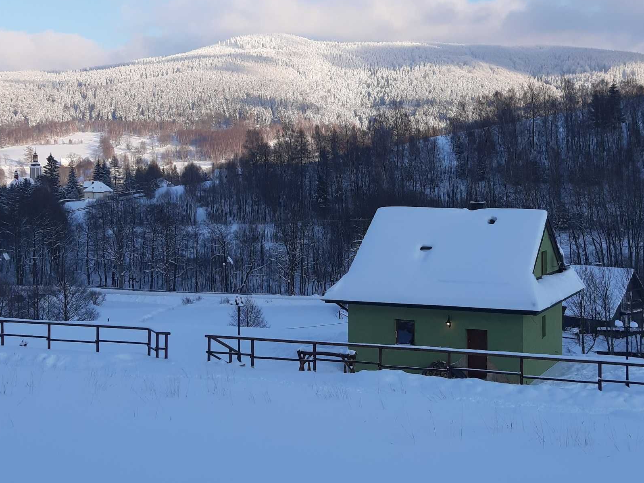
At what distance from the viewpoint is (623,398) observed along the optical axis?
13791 millimetres

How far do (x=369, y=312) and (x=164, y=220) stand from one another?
197 ft

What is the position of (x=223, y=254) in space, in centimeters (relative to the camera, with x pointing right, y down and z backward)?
(-987, 121, -7337)

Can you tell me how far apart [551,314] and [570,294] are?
1508mm

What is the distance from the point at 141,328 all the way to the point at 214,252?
55.4 meters

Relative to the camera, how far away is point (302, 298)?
5299cm

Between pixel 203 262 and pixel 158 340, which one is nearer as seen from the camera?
pixel 158 340

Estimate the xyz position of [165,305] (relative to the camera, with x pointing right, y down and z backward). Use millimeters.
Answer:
(-11124, 4558, -52505)

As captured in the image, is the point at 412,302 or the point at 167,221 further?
the point at 167,221

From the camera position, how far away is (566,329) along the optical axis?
1702 inches

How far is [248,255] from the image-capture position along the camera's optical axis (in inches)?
2880

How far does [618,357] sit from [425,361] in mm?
8797

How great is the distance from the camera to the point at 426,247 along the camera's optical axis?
2412cm

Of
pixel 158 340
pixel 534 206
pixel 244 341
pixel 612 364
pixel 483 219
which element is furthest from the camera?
pixel 534 206

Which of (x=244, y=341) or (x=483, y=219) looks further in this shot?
(x=244, y=341)

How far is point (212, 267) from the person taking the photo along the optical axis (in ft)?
245

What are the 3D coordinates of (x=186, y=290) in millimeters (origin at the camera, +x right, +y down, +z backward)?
(-12696, 4588, -68766)

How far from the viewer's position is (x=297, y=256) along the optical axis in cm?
6991

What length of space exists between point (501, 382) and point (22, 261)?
6491 cm

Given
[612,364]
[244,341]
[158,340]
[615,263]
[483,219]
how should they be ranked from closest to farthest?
1. [612,364]
2. [158,340]
3. [483,219]
4. [244,341]
5. [615,263]

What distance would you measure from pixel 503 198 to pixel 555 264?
174 ft

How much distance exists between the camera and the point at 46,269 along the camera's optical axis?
254 ft

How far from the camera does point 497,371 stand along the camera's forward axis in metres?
15.2
